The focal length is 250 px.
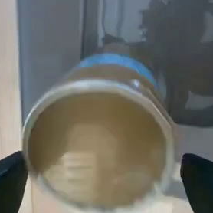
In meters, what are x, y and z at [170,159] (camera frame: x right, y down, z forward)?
(0.024, 0.020, 0.095)

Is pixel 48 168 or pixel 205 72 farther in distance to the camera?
pixel 205 72

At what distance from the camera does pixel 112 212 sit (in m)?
0.100

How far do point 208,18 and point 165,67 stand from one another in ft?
0.137

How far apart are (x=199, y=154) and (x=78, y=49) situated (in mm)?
131

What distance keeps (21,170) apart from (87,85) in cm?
3.8

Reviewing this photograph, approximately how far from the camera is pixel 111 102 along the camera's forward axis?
3.65 inches

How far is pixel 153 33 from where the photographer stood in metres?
0.188

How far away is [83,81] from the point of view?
0.091 meters

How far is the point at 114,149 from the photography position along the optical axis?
9.9 cm

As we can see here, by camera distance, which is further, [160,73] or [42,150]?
[160,73]

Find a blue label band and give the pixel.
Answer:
[120, 60]

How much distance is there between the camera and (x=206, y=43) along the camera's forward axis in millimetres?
184

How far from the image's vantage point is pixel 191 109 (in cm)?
19.8

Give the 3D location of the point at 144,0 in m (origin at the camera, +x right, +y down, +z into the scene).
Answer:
(0.026, -0.074, 0.182)

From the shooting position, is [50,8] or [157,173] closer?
[157,173]

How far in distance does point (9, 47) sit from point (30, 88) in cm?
4.0

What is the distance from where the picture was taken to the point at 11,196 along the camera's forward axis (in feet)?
0.247
